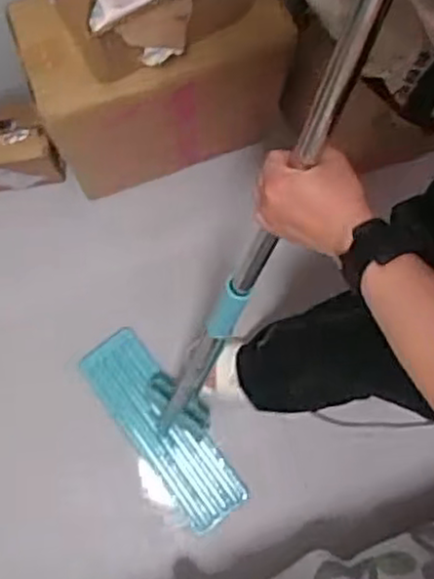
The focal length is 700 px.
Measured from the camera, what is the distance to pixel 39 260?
202.0 centimetres

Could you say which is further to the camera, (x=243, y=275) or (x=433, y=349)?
(x=243, y=275)

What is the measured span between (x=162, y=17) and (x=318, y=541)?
88.8cm

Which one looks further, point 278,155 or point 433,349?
point 278,155

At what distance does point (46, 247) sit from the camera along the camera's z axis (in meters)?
2.000

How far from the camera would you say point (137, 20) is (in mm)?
674

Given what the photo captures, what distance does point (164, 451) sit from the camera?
3.980ft

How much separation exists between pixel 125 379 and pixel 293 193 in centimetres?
72.3

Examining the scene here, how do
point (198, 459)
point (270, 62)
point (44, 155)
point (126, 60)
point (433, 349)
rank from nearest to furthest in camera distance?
point (433, 349), point (126, 60), point (270, 62), point (44, 155), point (198, 459)

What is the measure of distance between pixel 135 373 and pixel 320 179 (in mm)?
731

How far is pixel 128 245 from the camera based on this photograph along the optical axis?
2088 millimetres

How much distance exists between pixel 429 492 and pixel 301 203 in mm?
814

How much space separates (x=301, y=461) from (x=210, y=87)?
24.92 inches

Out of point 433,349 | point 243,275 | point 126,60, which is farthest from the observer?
point 126,60

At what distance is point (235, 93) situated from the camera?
99.8 cm

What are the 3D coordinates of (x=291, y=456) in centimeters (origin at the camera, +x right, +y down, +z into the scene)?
(11.9, 26.5, 121.5)

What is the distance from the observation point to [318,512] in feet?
3.980

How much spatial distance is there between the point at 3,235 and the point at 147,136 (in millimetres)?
1029

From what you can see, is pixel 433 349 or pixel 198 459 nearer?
pixel 433 349

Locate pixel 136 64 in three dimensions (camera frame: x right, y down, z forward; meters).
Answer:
(-0.100, -0.274, 0.820)

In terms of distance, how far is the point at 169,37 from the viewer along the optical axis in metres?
0.714

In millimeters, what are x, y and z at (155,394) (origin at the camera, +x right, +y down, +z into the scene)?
(-103, 168, 1191)

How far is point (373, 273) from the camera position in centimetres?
49.8
